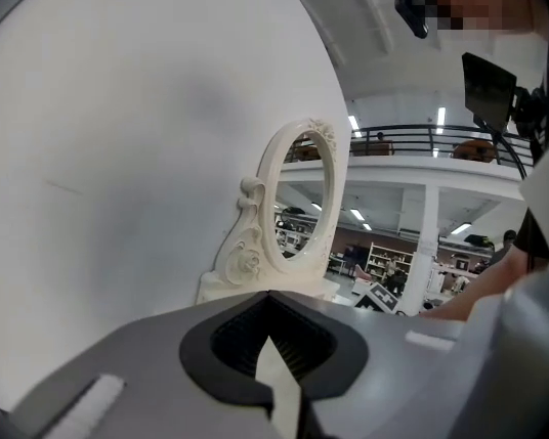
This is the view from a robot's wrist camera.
Which has more distance from the camera: the point at (254, 139) or the point at (234, 302)?
Answer:
point at (254, 139)
Give me the range from the camera to the point at (184, 145). [mm]
Answer:
305
depth from camera for the point at (221, 149)
[mm]
Answer:
375
Let me know the depth of the point at (304, 169). [mm]
Answer:
3602
Which is nearest the camera out of the point at (374, 122) and the point at (399, 178)?
Answer:
point at (399, 178)
How distant is the point at (234, 302) from the point at (184, 145) (mm)?
Answer:
358
